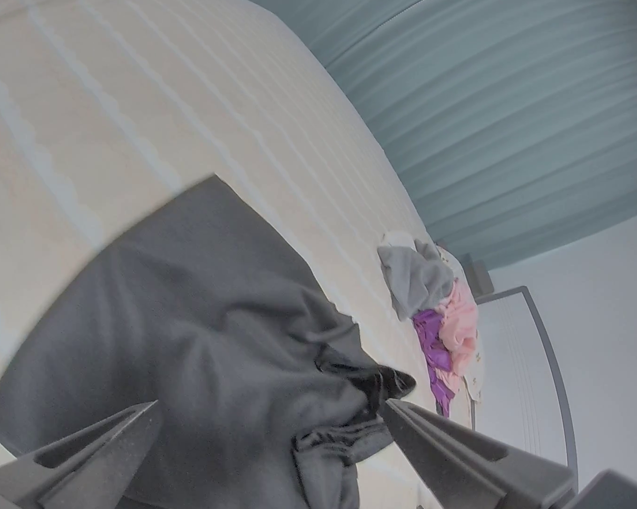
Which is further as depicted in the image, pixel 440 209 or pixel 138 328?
pixel 440 209

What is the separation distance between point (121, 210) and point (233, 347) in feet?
0.384

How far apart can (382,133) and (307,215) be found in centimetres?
137.9

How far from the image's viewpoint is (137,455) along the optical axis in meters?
0.052

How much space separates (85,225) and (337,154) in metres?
0.495

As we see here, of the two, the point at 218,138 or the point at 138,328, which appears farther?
the point at 218,138

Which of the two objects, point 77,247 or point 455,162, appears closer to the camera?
point 77,247

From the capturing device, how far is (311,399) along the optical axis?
176mm

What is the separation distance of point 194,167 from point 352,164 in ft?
1.504

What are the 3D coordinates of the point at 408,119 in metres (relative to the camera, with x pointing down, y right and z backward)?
(-0.794, 0.544, -1.344)

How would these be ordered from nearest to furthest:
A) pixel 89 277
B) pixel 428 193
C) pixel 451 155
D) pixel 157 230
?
pixel 89 277 → pixel 157 230 → pixel 451 155 → pixel 428 193

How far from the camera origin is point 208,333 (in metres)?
0.131

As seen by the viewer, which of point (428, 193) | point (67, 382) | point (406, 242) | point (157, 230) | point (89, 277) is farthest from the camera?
point (428, 193)

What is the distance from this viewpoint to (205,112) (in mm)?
229

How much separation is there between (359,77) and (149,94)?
1467 millimetres

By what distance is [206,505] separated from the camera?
0.263 ft

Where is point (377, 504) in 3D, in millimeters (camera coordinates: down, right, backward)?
(308, 93, -211)

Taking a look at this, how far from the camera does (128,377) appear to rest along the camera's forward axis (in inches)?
3.32

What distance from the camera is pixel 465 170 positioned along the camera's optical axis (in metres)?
1.386

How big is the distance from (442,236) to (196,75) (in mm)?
1761

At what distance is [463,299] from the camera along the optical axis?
51.2 cm

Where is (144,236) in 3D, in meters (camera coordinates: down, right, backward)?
(-0.014, -0.102, -0.122)

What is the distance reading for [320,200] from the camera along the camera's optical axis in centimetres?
35.4
